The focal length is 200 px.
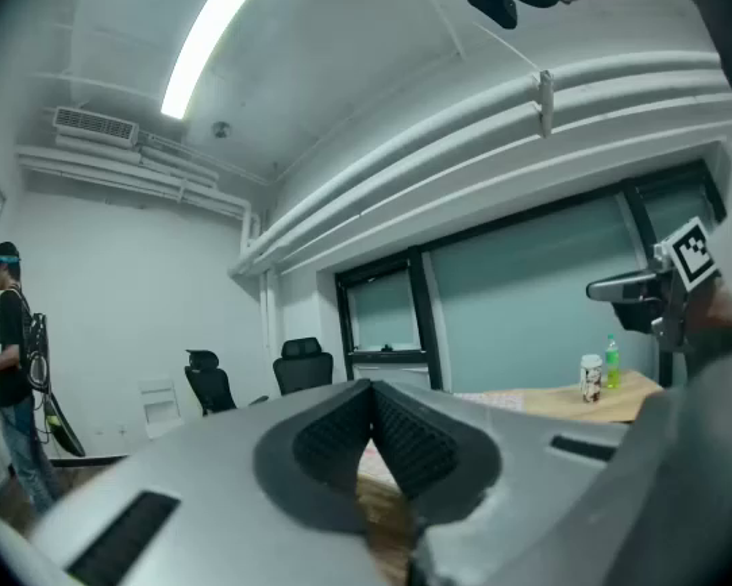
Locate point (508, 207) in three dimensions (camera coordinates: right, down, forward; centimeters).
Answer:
(91.2, -54.3, 106.6)

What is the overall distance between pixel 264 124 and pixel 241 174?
658 mm

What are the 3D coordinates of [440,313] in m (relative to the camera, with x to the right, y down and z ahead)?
(0.603, 0.174, 1.578)

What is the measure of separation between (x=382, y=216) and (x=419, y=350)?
1.115 metres

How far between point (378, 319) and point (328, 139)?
1981 millimetres

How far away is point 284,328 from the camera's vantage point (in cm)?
235.5

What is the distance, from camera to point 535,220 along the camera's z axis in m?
1.127

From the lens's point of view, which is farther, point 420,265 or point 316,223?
point 420,265

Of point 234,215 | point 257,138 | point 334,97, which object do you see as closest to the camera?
point 334,97

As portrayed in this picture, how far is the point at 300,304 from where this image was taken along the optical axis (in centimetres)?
214.9

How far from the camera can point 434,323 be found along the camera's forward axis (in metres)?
1.570

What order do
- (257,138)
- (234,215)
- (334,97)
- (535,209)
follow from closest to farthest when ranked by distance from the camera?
(535,209) < (334,97) < (257,138) < (234,215)

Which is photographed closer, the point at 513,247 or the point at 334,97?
the point at 513,247

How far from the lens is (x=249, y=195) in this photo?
245.1 cm

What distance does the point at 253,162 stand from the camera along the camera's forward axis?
2.110m

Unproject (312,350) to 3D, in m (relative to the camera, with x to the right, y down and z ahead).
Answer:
(-0.479, 0.518, 1.779)

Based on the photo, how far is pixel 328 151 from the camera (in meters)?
1.888

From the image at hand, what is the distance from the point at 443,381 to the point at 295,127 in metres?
2.884

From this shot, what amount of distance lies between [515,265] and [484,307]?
380 mm

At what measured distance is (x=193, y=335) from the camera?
183.7 centimetres

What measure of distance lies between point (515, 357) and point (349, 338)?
4.926 feet

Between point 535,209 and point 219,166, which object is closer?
point 535,209

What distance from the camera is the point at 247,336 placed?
2.336 metres
